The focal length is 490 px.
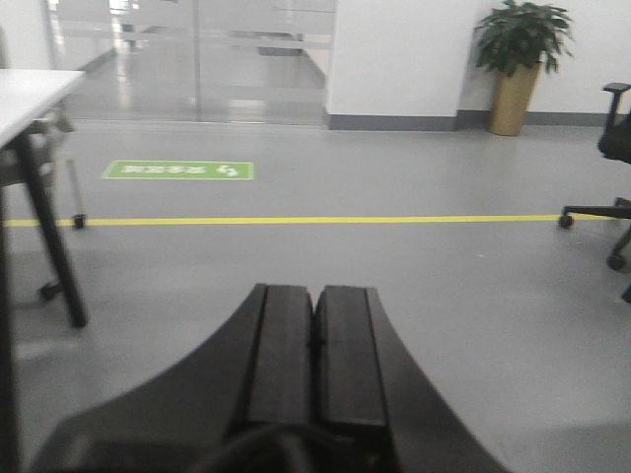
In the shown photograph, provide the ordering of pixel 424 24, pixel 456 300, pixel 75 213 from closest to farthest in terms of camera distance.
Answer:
pixel 456 300 → pixel 75 213 → pixel 424 24

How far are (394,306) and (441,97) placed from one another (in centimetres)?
233.0

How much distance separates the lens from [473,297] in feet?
5.60

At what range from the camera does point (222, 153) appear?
295.3 centimetres

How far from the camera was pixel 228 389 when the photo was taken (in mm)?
80

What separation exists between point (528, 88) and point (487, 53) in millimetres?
392

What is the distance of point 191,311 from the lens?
5.050 feet

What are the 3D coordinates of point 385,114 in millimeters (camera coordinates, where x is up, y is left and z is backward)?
(718, -589, -3527)

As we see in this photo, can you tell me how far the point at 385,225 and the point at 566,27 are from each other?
219.5 cm

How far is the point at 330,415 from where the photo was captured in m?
0.08

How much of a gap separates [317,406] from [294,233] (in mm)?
1987

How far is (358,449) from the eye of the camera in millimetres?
77

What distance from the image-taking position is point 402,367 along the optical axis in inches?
3.65

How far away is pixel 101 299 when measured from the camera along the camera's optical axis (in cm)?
157.9

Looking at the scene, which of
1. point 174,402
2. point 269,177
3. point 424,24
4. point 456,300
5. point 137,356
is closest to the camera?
point 174,402

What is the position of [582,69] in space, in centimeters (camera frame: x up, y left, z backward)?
(108.9, -209.2, -369.5)

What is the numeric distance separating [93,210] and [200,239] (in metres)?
0.56

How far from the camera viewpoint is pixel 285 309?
0.356 ft

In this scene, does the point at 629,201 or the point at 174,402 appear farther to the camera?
the point at 629,201

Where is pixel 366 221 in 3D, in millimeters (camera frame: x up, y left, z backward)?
(-34, -281, -2211)

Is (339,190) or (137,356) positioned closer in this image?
(137,356)

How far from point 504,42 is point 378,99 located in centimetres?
90.9
